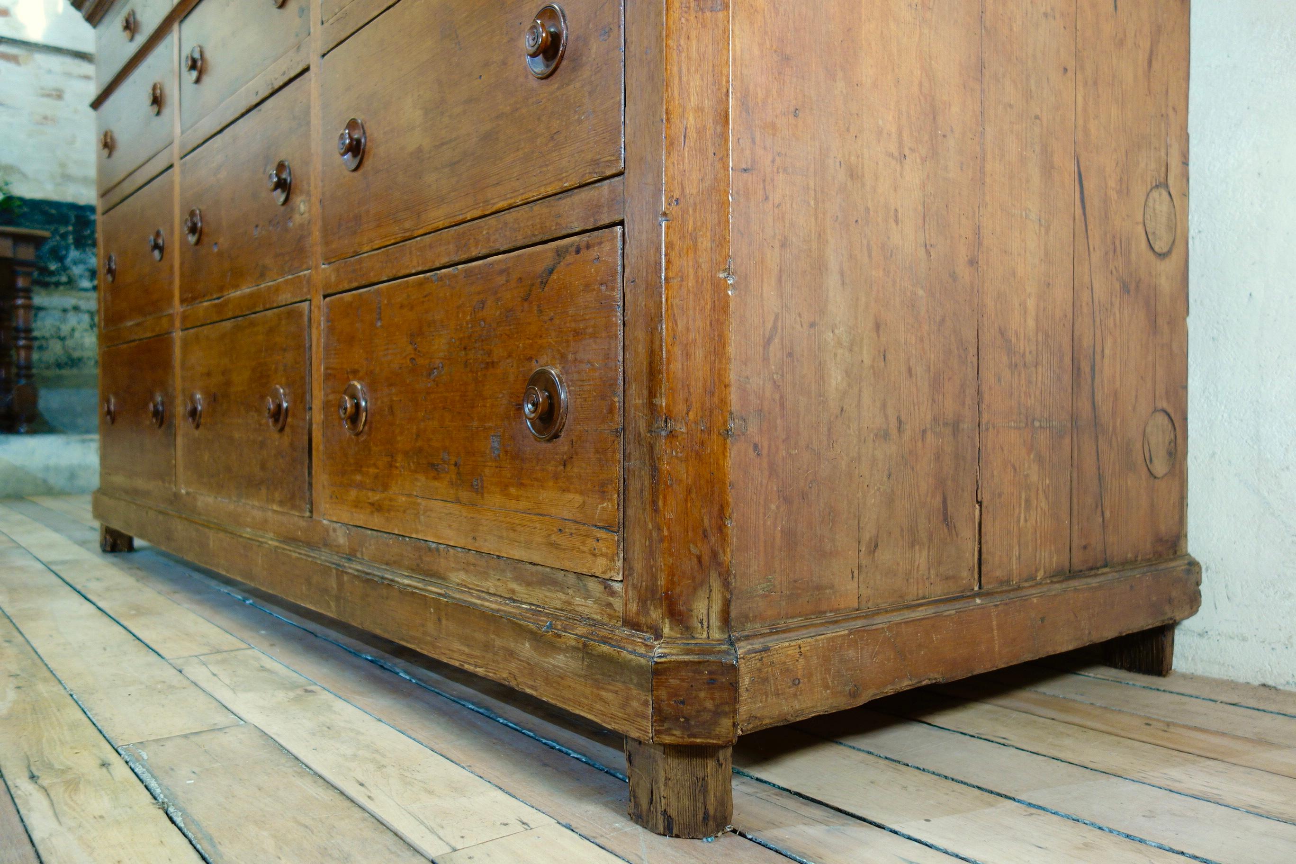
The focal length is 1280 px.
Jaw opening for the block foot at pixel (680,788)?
About 8.0 centimeters, judging by the image.
